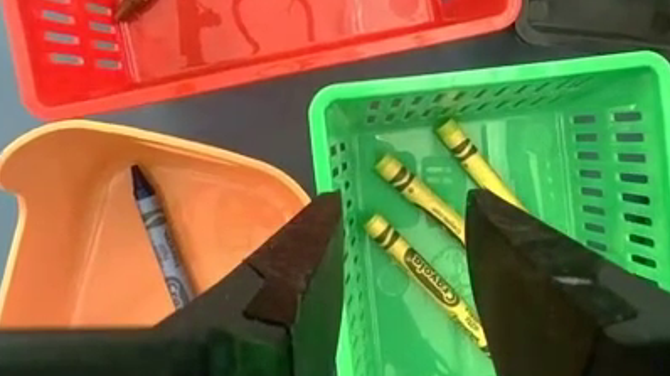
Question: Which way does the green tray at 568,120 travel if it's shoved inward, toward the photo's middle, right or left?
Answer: left

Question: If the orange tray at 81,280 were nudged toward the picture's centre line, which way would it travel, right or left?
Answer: right

